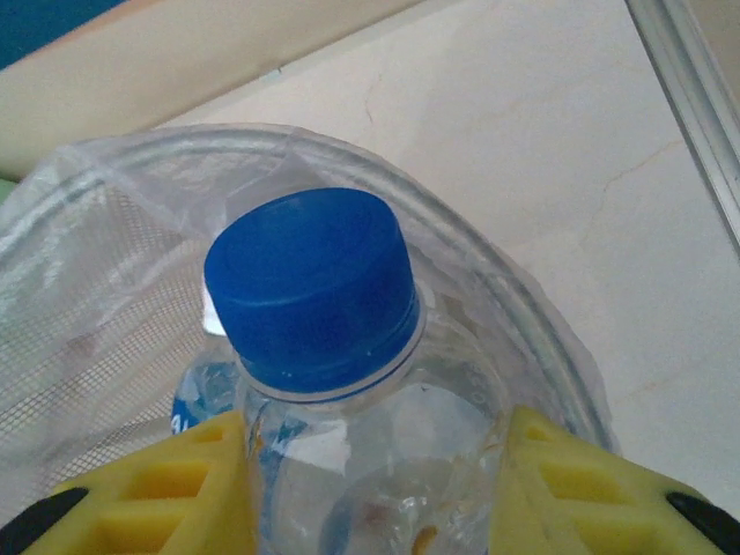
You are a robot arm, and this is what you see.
Is the blue-capped bottle seen at (312, 289) supposed to come closer to the camera or go farther from the camera to get to the bin seen at (104, 266)? farther
Imagine someone sliding the bin seen at (104, 266) over to the blue-capped bottle seen at (312, 289). Right or left, in the image? right
